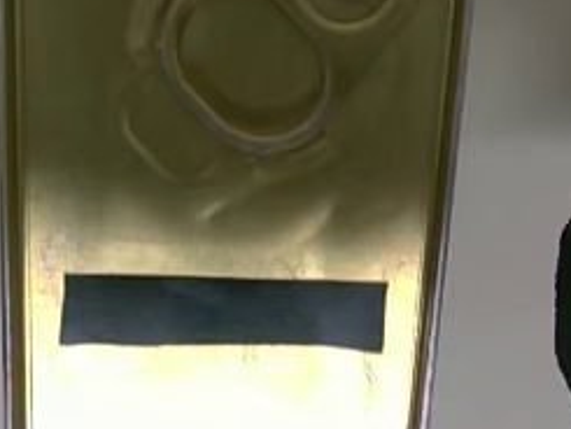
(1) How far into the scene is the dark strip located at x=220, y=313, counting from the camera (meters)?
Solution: 0.122
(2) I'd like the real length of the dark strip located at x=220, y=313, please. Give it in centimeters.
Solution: 4.3
